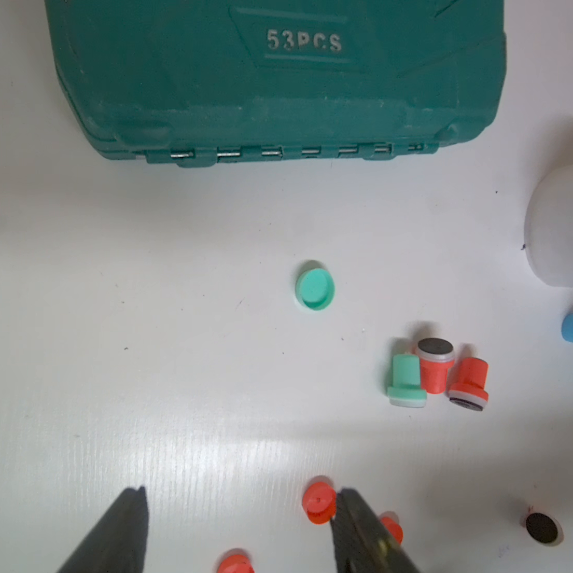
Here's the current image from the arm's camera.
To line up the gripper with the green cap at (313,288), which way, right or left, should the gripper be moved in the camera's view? Right.
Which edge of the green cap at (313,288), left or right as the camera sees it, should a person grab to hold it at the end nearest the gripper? Left.
